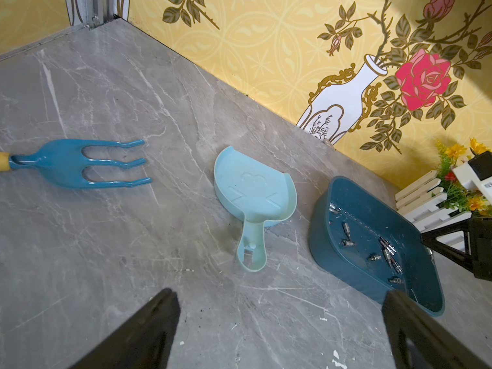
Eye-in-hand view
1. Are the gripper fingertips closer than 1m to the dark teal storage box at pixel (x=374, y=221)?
yes
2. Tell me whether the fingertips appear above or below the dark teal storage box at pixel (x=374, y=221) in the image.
In the image, the fingertips are below the dark teal storage box at pixel (x=374, y=221).
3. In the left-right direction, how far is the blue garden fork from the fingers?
0.235m left to line up with the blue garden fork.
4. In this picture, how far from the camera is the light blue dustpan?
Roughly 0.367m from the viewpoint.
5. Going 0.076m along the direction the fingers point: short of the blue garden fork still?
yes
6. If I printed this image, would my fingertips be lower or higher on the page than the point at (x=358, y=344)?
In the image, the fingertips appear higher than the point at (x=358, y=344).
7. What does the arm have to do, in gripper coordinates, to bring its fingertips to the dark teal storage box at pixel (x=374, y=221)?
In the tool frame, the offset from the fingertips to the dark teal storage box at pixel (x=374, y=221) is 0.201m right, 0.191m down and 0.304m forward.
